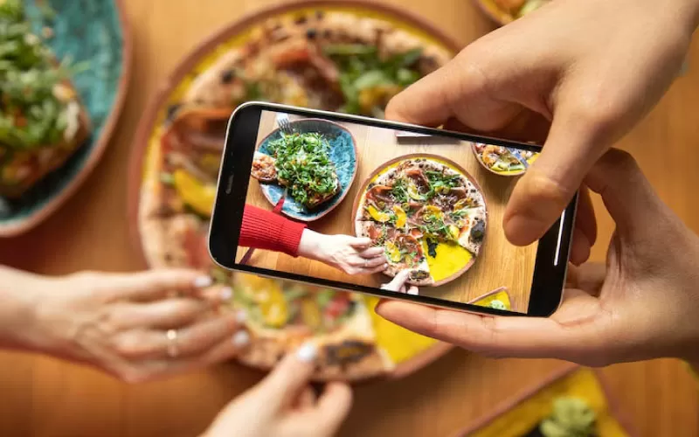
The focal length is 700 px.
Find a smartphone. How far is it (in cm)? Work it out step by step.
Location: (382, 210)
Endpoints: (222, 170), (568, 254)
Apparent size = √((568 − 222)² + (254 − 170)²) = 356 px
Actual size ≈ 14.2 cm
Depth = focal length × actual size / apparent size = 700 × 14.2 / 356 = 27.9 cm
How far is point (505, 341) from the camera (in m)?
0.274
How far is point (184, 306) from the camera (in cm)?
35.7
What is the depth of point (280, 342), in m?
0.354
